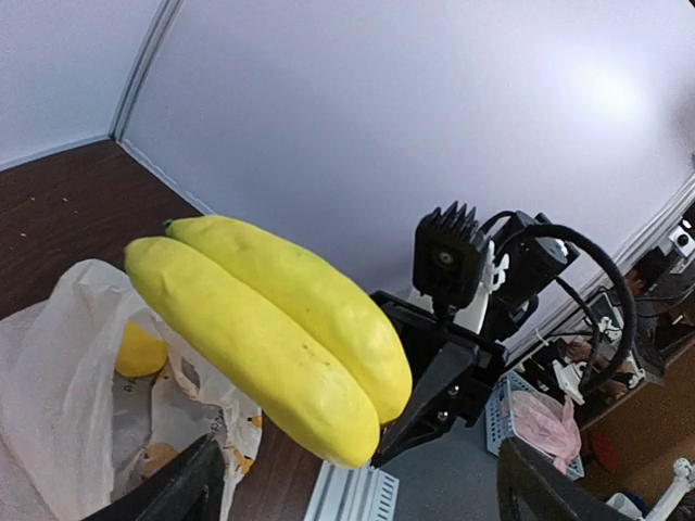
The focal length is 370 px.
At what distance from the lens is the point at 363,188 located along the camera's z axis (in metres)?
0.651

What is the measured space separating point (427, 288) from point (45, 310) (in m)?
0.313

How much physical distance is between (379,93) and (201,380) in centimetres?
51.5

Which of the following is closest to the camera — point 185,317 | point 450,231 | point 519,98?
point 185,317

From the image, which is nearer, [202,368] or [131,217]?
[202,368]

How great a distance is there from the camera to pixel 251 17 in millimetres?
548

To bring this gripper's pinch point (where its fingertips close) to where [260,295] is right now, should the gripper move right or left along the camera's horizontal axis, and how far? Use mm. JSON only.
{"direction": "left", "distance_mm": 39}

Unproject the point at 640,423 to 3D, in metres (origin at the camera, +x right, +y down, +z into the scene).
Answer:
(2.020, 1.087, 1.914)

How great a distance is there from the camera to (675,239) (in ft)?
1.755

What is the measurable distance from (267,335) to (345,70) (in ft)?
1.880

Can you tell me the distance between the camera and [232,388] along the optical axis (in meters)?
0.379

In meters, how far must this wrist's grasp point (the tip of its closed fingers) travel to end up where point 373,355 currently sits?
0.056

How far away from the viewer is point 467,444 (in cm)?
64.6

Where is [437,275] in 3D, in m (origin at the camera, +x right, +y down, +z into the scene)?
(0.043, 0.002, 0.194)

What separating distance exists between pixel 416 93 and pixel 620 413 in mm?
2824

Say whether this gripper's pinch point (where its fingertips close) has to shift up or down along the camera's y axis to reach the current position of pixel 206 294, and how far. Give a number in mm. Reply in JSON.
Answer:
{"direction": "up", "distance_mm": 44}

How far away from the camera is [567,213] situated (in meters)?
0.590

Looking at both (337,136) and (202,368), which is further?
(337,136)

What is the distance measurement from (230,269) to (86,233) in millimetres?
481

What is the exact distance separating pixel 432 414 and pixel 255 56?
654 millimetres

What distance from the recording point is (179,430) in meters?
0.352

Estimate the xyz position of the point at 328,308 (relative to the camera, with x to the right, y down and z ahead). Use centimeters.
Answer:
(-1.1, 1.5, 14.4)

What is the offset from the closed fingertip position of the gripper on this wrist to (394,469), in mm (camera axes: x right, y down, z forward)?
(57, 252, 412)

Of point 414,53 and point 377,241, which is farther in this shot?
point 377,241

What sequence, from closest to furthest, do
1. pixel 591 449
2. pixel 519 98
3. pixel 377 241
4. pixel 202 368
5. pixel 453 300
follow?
1. pixel 453 300
2. pixel 202 368
3. pixel 519 98
4. pixel 377 241
5. pixel 591 449

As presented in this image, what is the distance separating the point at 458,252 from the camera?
0.175 meters

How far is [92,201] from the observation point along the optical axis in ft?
1.650
